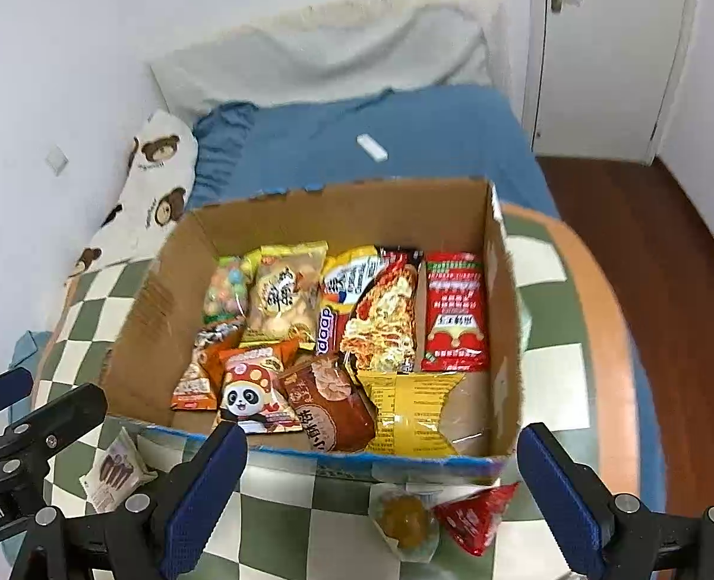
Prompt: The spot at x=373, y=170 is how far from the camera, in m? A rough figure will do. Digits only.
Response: 1.09

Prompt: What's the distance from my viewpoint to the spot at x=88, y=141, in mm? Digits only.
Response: 1013

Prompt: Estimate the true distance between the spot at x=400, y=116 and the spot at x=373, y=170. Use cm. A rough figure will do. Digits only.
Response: 32

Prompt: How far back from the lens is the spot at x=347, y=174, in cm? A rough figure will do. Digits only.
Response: 110

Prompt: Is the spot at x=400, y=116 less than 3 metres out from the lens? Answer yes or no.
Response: Yes.

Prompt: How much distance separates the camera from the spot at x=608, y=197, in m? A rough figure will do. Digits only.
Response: 1.43

